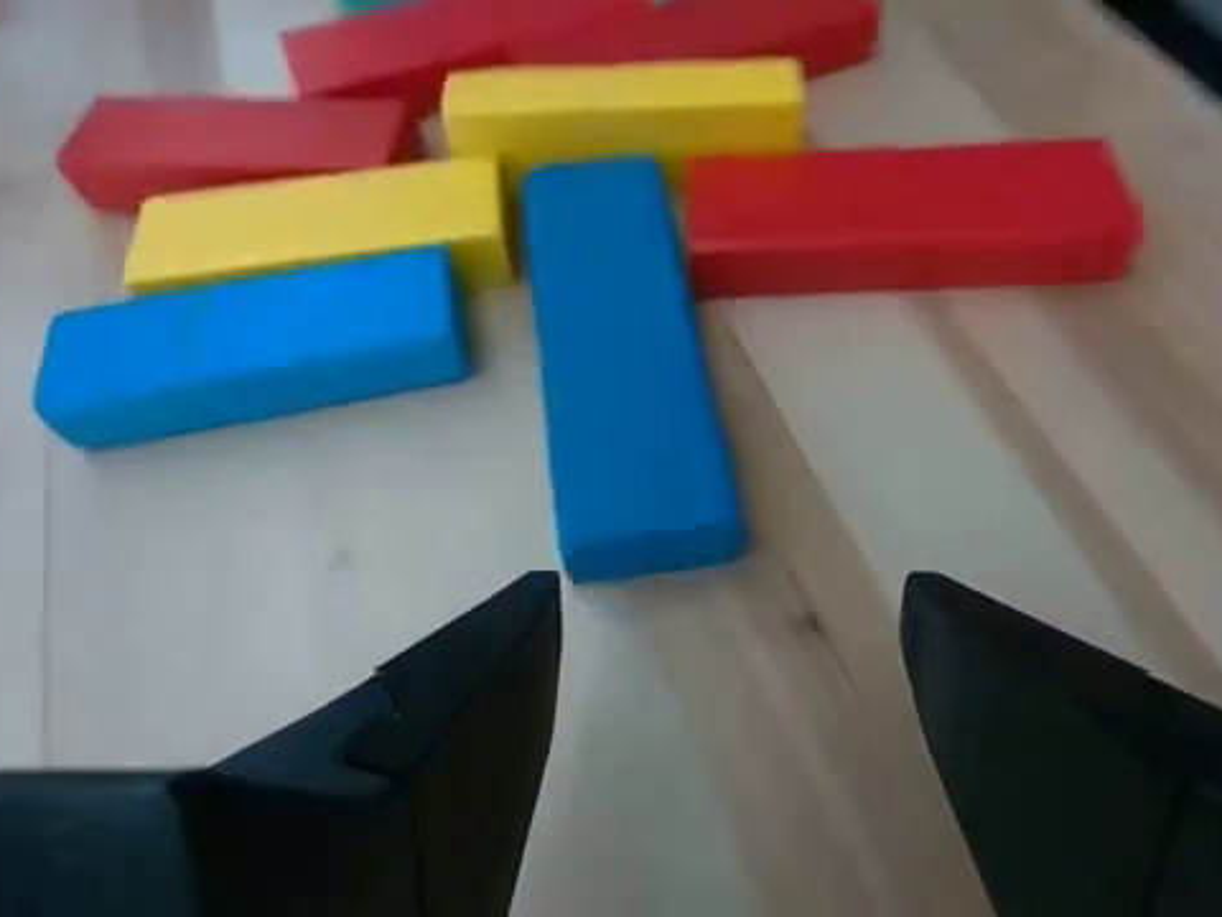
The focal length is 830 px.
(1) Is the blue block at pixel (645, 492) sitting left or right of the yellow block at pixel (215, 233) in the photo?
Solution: Right
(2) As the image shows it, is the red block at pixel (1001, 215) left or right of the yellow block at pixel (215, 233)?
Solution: Right
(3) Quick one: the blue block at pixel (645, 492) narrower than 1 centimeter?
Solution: No
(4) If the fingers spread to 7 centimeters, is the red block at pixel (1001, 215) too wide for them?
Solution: No
